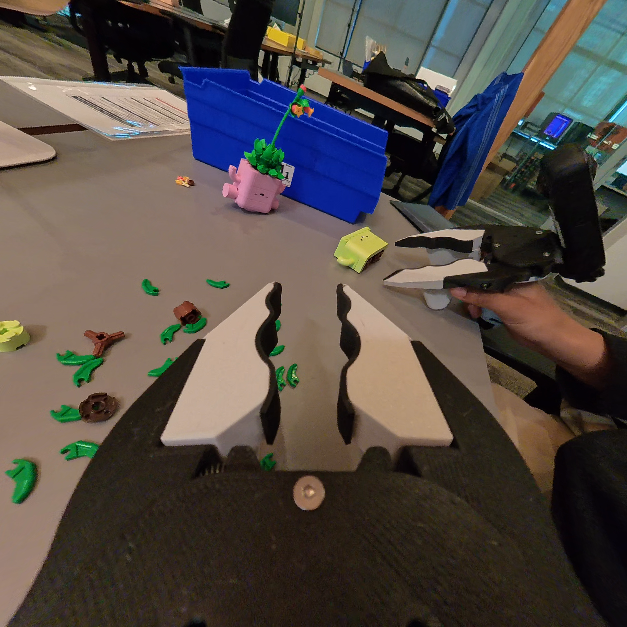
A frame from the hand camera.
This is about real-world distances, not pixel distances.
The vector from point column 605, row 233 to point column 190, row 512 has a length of 3419mm.
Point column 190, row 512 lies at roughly 47mm from the camera.
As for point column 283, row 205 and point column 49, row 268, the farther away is point column 283, row 205.
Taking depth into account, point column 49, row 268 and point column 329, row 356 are 225mm apart.
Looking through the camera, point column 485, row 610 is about 38mm away.
